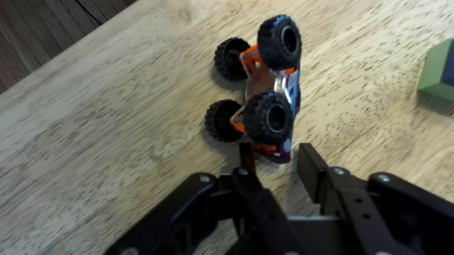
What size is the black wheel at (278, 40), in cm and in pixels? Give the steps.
True size ~ 2.6 cm
Opposite edges: (274, 16), (284, 69)
Size in the image = sqrt((284 - 274)**2 + (69 - 16)**2) = 54 px
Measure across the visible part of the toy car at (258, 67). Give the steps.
True size ~ 5.9 cm
Opposite edges: (248, 136), (266, 19)
Size in the image = sqrt((266 - 248)**2 + (136 - 19)**2) = 118 px
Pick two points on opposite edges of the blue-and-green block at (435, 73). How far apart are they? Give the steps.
True size ~ 3.3 cm
Opposite edges: (435, 45), (435, 95)
Size in the image = 95 - 45 = 50 px
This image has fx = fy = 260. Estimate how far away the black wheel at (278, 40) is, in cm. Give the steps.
Distance = focal length * true size / size in the image = 260 * 2.6 / 54 = 12.5 cm
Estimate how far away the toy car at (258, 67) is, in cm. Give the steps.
Distance = focal length * true size / size in the image = 260 * 5.9 / 118 = 13.0 cm
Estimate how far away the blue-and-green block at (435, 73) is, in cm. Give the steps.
Distance = focal length * true size / size in the image = 260 * 3.3 / 50 = 17.2 cm
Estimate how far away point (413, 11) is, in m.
0.184
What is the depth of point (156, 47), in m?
0.181
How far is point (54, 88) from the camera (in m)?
0.178
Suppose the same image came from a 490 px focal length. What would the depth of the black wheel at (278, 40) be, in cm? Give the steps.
Distance = focal length * true size / size in the image = 490 * 2.6 / 54 = 23.6 cm
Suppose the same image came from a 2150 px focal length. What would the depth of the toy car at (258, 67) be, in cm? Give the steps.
Distance = focal length * true size / size in the image = 2150 * 5.9 / 118 = 107.5 cm
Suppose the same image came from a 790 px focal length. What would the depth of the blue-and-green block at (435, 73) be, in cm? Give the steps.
Distance = focal length * true size / size in the image = 790 * 3.3 / 50 = 52.1 cm
